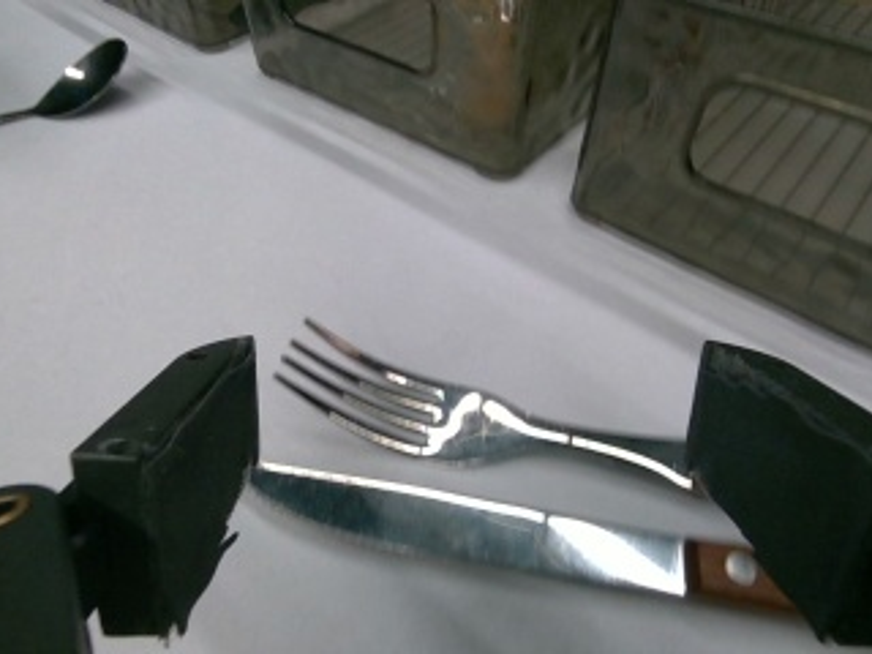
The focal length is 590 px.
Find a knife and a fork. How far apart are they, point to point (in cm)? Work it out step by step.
Knife: pixel (404, 519), depth: about 14.1 cm
Fork: pixel (431, 418), depth: about 15.9 cm
Gap in the image plane: about 2.2 cm
Depth gap = 15.9 - 14.1 = 1.8 cm
Distance = sqrt(gap in the image plane^2 + depth gap^2) = sqrt(2.2^2 + 1.8^2) = 2.8 cm
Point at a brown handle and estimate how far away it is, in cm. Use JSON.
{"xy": [728, 579], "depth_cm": 12.3}
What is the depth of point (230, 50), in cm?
30.3
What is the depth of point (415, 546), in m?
0.137
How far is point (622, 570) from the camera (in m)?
0.131
